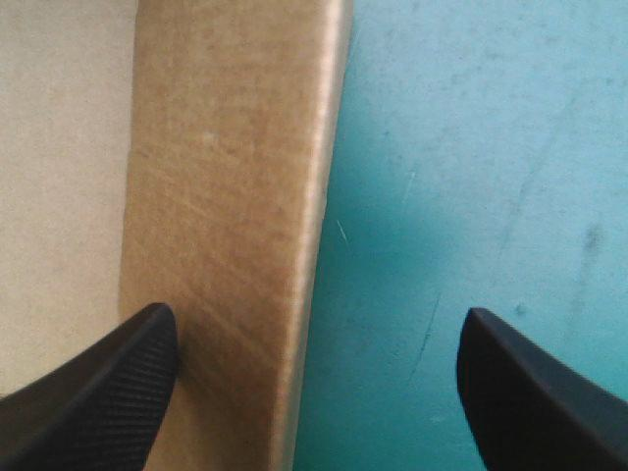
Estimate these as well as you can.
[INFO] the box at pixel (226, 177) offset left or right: left 2.1 centimeters
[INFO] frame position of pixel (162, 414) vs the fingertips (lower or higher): lower
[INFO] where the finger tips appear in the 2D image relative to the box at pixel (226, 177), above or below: below
